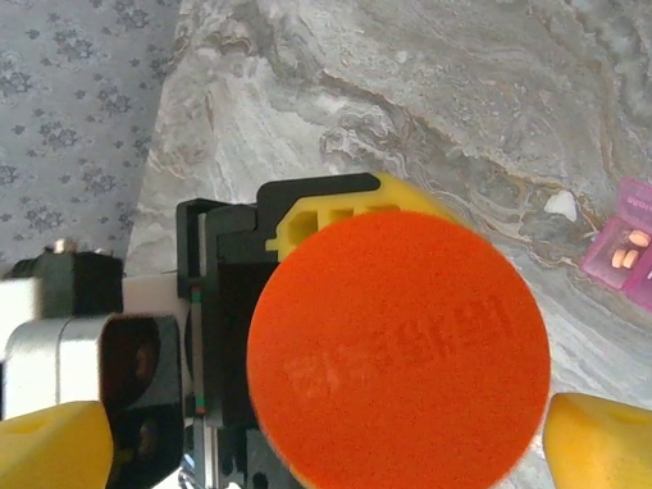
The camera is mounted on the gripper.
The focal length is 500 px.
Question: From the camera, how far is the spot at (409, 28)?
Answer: 40.9 centimetres

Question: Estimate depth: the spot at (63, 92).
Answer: 62.7 centimetres

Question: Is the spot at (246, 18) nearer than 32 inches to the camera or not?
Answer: yes

